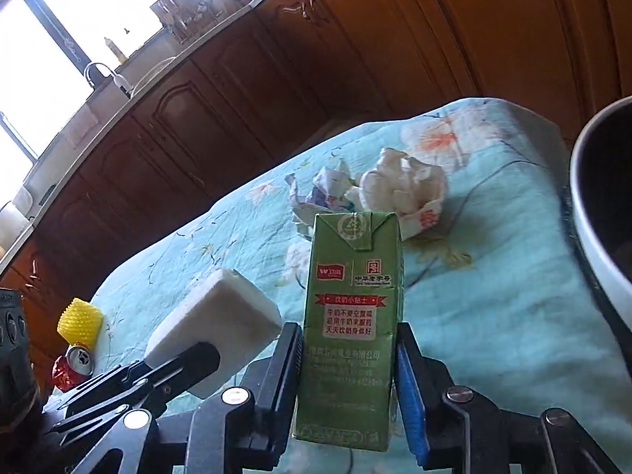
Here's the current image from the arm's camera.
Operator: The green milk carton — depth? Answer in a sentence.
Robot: It's about 11.8 centimeters away.
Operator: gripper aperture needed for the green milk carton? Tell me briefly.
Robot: 3.2 centimeters
